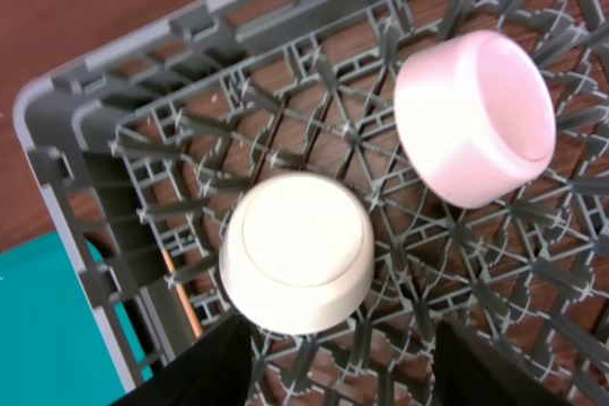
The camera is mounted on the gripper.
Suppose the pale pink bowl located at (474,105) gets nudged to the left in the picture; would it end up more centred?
yes
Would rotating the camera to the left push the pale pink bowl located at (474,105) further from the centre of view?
yes
